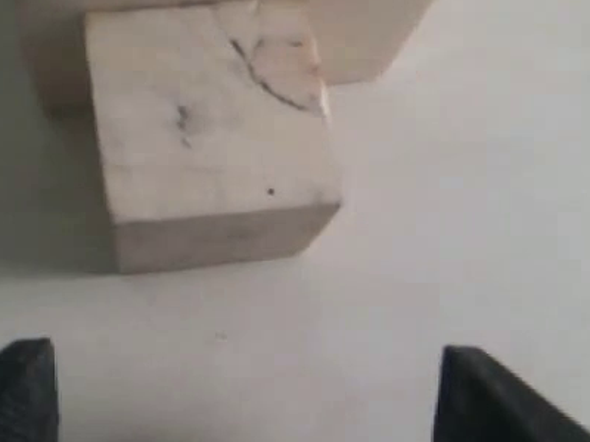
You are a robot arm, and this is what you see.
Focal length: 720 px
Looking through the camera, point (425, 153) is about 170mm away.
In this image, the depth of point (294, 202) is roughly 119mm.
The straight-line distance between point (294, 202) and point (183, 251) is 29mm.
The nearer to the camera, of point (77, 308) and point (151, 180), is point (151, 180).
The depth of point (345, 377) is 152mm.
